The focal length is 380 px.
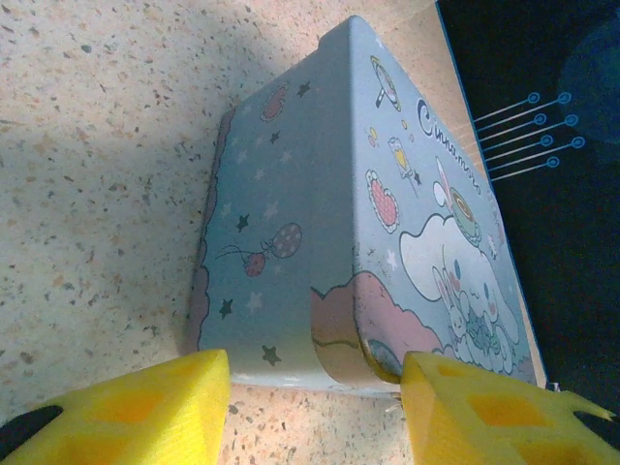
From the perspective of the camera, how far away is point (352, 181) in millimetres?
106

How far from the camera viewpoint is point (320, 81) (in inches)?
5.31

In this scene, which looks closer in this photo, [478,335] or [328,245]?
[328,245]

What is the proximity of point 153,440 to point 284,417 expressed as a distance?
118 millimetres

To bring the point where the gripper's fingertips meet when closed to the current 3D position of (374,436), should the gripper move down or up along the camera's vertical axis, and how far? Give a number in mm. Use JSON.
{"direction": "down", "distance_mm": 81}

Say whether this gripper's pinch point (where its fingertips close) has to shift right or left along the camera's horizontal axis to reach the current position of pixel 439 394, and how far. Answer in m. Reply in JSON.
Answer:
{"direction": "right", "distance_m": 0.023}

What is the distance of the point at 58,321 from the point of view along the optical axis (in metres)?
0.11

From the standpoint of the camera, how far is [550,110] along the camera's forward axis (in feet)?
1.99

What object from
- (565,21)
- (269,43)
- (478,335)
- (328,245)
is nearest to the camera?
(328,245)

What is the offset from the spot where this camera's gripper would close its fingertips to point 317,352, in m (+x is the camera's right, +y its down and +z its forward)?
(0.001, -0.004, 0.002)

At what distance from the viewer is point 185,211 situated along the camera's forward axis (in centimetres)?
15.0

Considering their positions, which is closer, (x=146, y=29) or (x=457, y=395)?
(x=457, y=395)

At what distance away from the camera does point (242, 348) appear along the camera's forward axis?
0.11 meters

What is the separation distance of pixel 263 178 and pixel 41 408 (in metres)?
0.09

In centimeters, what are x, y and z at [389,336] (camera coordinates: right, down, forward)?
(2.1, 2.7, 9.8)

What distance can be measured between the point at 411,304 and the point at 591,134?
642mm

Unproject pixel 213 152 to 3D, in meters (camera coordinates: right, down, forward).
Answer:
(-0.043, -0.036, 0.169)

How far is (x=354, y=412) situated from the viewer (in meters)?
0.20

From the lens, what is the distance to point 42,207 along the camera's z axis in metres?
0.11

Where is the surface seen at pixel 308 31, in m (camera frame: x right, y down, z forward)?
(-0.001, -0.141, 0.263)

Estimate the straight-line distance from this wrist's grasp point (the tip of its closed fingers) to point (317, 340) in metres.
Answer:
0.007

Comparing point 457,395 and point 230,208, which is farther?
point 230,208

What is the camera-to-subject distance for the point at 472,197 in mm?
197

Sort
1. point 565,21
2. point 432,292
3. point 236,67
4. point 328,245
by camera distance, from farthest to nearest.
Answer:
point 565,21, point 236,67, point 432,292, point 328,245

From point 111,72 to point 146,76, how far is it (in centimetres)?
1.4

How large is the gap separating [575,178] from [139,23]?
26.17 inches

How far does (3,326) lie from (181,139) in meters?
0.09
